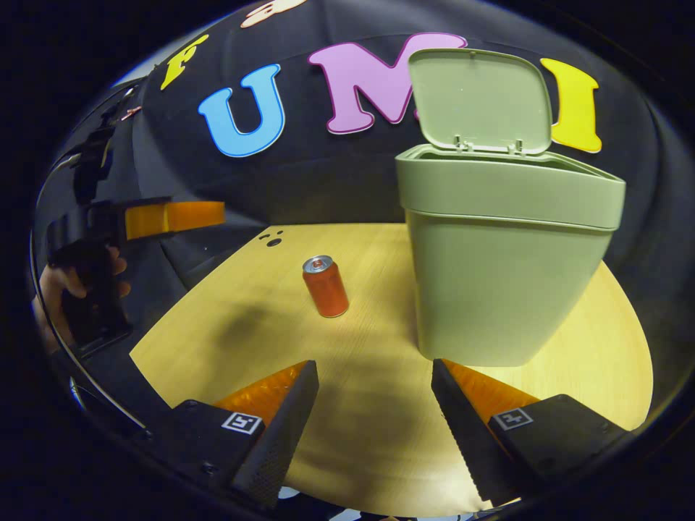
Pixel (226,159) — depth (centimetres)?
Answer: 62.4 cm
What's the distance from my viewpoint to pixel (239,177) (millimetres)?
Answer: 687 mm
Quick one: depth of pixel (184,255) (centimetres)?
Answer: 86.4 cm
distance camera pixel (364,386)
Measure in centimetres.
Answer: 27.6 cm
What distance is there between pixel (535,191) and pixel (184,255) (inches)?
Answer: 44.9 in
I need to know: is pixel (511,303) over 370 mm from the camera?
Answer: no
